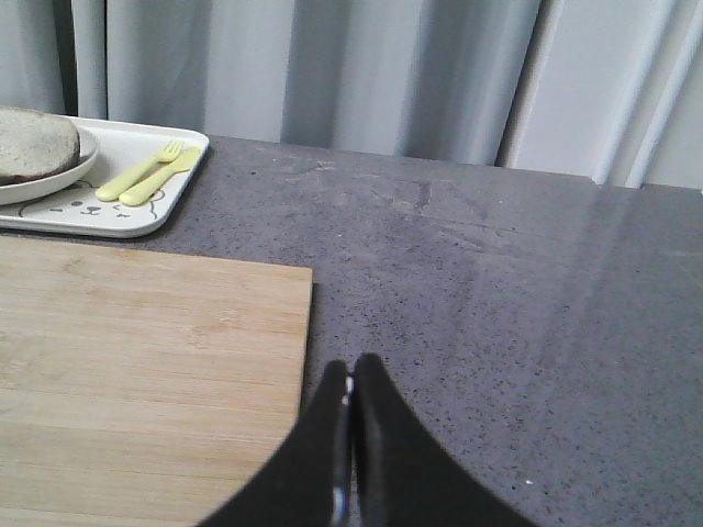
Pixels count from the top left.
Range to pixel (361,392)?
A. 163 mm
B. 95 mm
B

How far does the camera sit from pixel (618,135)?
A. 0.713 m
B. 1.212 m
A

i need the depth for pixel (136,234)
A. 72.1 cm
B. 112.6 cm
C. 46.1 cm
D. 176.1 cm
C

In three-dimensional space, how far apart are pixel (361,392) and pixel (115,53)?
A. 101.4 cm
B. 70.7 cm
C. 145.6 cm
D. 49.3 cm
B

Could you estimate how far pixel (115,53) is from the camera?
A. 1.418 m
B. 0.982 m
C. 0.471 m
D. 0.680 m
D

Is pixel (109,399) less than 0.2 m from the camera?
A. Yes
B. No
B

